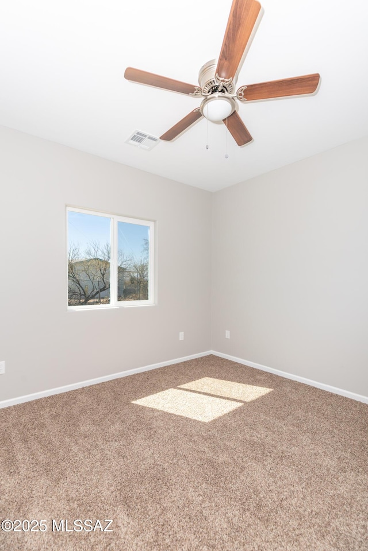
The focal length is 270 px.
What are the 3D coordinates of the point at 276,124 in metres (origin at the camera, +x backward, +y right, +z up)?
(-2.37, 0.80, 1.32)

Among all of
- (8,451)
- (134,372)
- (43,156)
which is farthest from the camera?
(134,372)

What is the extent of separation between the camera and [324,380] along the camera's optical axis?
9.52 ft

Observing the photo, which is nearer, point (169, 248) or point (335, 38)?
point (335, 38)

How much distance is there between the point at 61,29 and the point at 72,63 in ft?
0.78

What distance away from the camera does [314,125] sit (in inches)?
94.5

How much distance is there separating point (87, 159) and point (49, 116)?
649 mm

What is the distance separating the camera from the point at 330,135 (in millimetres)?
2580

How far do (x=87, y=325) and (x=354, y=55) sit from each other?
10.1 feet

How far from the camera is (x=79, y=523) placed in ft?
4.28

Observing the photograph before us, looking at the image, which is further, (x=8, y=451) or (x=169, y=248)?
(x=169, y=248)

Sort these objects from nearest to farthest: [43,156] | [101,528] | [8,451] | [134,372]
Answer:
[101,528] → [8,451] → [43,156] → [134,372]

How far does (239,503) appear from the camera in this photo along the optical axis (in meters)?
1.42

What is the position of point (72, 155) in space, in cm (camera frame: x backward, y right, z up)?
(-284, -116, 125)

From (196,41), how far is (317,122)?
134 centimetres

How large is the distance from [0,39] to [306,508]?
121 inches

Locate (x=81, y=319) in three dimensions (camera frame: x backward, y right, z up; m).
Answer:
(-2.90, -1.09, -0.47)

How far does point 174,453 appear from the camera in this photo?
1.82 m

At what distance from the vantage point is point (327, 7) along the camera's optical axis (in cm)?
140

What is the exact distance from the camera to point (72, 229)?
9.77 feet

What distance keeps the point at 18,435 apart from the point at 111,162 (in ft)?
8.99

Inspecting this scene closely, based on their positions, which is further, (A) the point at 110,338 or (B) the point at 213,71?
(A) the point at 110,338

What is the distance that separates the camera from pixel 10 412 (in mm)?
2336
